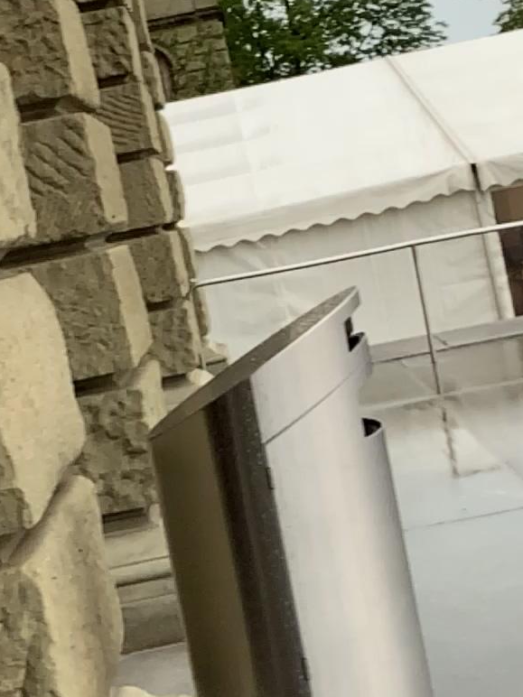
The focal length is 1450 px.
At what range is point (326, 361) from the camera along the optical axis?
9.57 feet

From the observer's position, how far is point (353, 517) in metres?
2.94

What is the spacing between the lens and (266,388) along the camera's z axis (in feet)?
9.34

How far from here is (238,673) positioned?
2997 millimetres

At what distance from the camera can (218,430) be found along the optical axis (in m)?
2.86

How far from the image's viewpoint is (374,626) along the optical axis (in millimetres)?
2972
